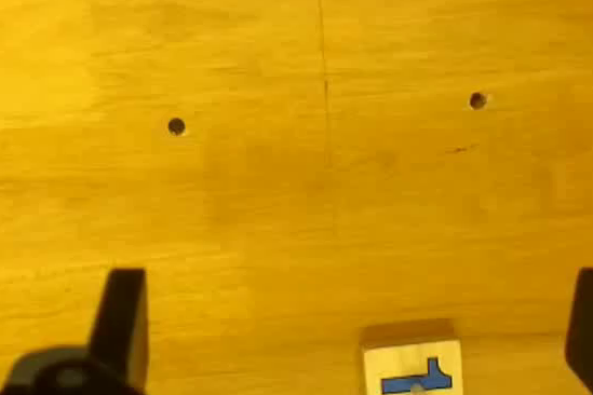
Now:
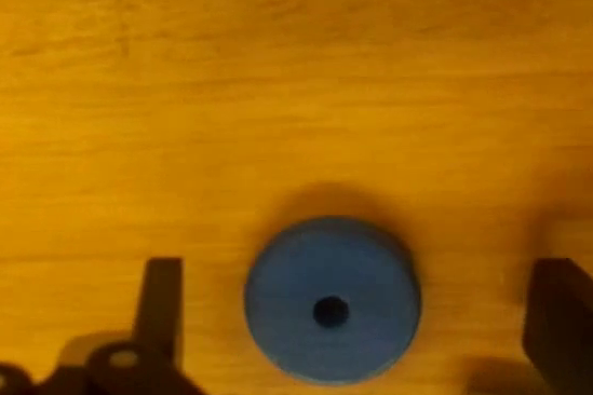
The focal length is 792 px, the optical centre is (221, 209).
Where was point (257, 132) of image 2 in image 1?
[404, 270]
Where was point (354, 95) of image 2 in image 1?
[442, 255]
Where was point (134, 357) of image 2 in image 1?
on the gripper
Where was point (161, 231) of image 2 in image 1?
[363, 310]
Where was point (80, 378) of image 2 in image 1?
on the gripper
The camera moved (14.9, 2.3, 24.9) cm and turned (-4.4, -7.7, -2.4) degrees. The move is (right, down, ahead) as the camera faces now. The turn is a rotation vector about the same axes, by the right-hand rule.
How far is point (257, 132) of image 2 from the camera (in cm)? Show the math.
In image 1: (404, 270)
Lens distortion: small
With the camera's turn undone = (404, 270) rotated by (4.4, 7.7, 2.4) degrees = (518, 220)
Parallax in x = 518 - 257 = 261 px
Pixels from centre = 518 - 221 = 297 px
Depth = (focal length * move right - pixels from centre * move ahead) / parallax = (792 * 14.9 - 297 * 24.9) / 261 = (11800.8 - 7395.3) / 261 = 4405.5 / 261 = 16.9 cm
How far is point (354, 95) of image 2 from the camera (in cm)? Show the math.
In image 1: (442, 255)
Lens distortion: small
With the camera's turn undone = (442, 255) rotated by (4.4, 7.7, 2.4) degrees = (560, 207)
Parallax in x = 560 - 354 = 206 px
Pixels from centre = 560 - 221 = 339 px
Depth = (focal length * move right - pixels from centre * move ahead) / parallax = (792 * 14.9 - 339 * 24.9) / 206 = (11800.8 - 8441.1) / 206 = 3359.7 / 206 = 16.3 cm
